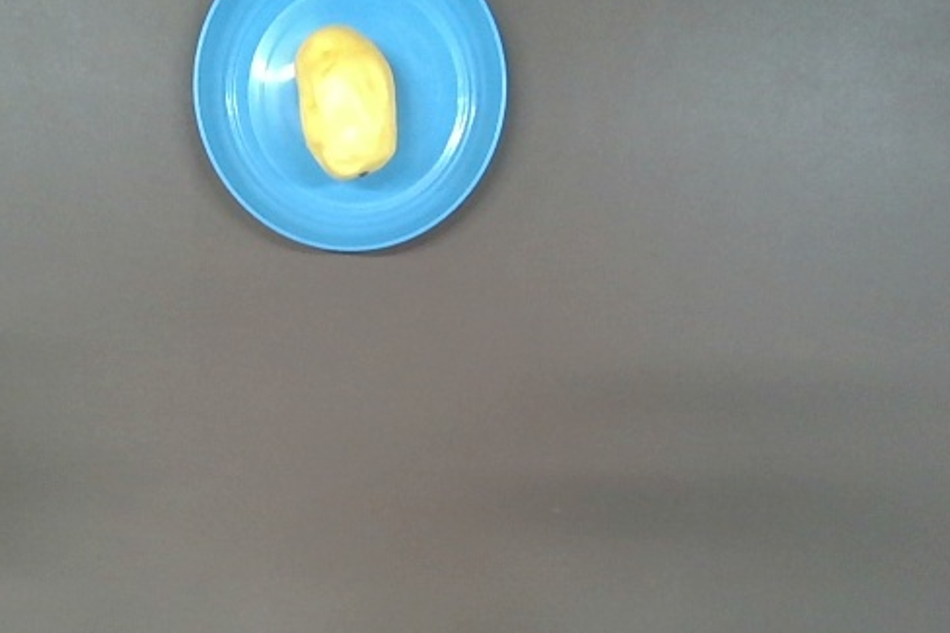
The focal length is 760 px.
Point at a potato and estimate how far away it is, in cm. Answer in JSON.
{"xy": [347, 102], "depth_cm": 45.1}
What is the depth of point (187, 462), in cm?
56.4
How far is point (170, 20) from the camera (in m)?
0.493
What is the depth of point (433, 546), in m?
0.572
